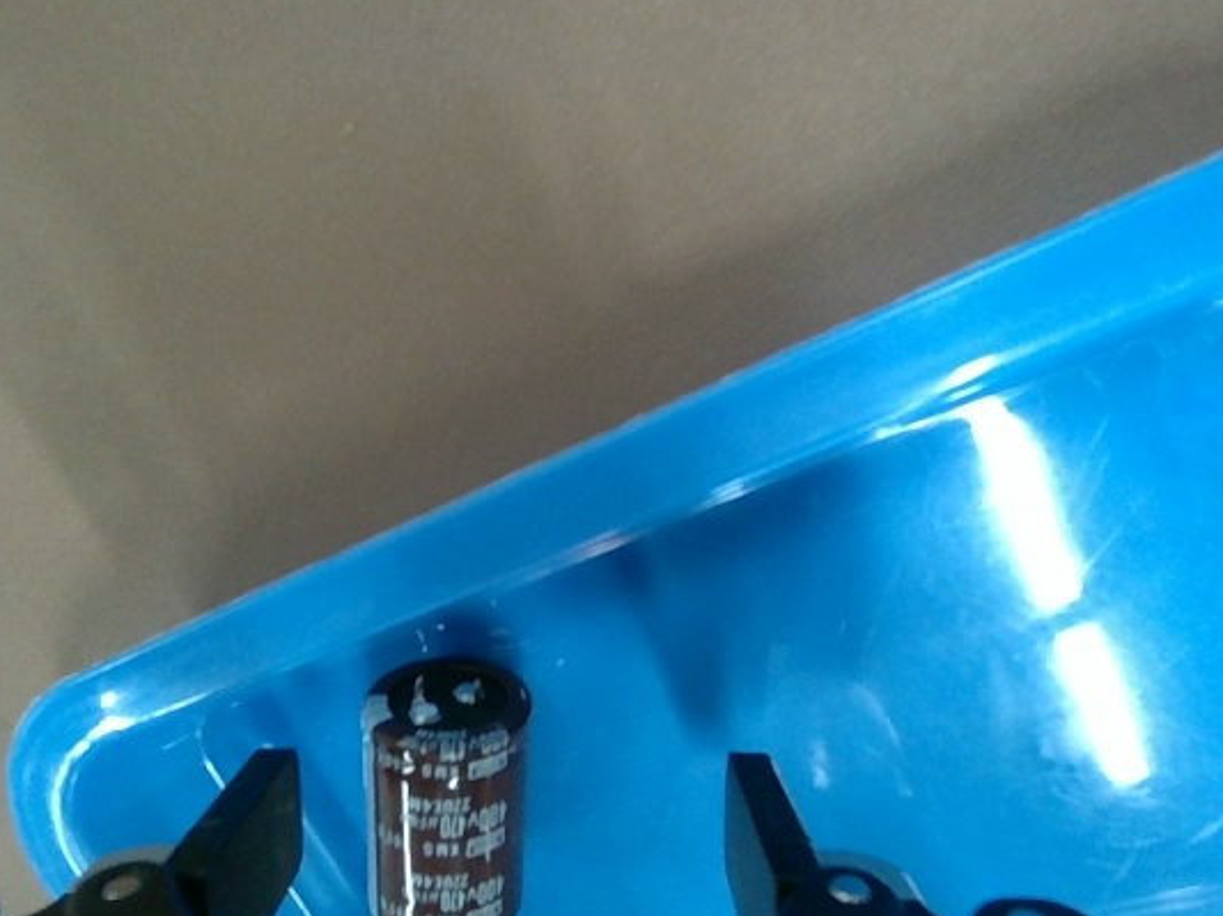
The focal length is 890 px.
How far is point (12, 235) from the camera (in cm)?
16.8
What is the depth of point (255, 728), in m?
0.189
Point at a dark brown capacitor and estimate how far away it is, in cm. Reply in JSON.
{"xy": [446, 818], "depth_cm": 15.1}
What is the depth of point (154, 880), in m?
0.111
